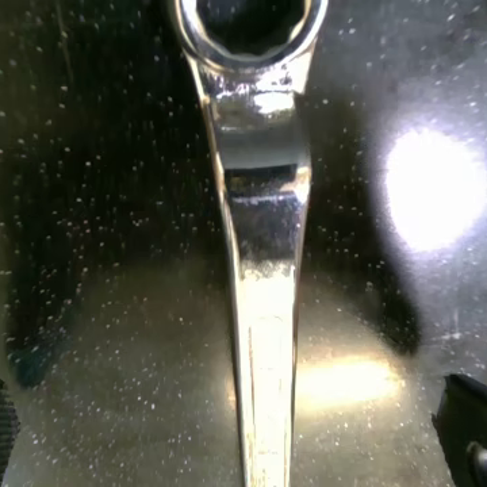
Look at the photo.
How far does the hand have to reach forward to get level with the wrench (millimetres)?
roughly 7 millimeters
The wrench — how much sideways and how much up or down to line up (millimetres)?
right by 5 millimeters, up by 66 millimeters
